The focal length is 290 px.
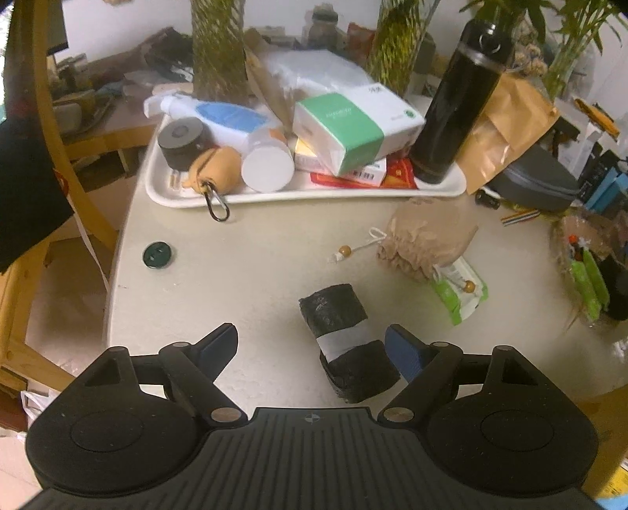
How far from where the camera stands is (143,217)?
282 mm

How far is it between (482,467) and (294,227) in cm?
27.9

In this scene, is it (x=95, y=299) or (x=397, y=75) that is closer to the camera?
(x=397, y=75)

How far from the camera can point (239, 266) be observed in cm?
26.9

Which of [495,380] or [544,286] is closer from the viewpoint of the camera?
[495,380]

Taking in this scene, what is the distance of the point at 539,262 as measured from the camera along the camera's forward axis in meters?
0.34

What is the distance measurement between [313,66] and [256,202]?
0.740 ft

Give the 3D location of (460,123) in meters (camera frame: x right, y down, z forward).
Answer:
(0.184, -0.169, 0.297)

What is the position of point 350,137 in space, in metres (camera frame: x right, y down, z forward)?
(0.039, -0.123, 0.269)

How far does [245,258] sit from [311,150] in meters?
0.14

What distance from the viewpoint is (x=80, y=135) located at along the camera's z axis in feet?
1.54

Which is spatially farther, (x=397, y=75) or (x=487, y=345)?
(x=397, y=75)

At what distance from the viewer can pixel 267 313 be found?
248 mm

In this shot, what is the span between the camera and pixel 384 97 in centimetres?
30.7

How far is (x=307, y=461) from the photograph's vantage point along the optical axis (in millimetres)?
47

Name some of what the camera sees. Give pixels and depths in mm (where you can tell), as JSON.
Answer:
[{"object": "tan drawstring pouch", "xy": [426, 241], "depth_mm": 277}, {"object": "dark button", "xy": [158, 255], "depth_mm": 258}, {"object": "white tray", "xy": [314, 192], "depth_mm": 310}, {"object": "green wet-wipe pack", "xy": [459, 288], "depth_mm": 263}, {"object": "tissue box", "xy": [353, 126], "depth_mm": 276}, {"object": "grey band", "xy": [345, 337]}]

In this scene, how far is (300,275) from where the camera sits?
0.27 metres

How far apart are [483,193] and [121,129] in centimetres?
71.0
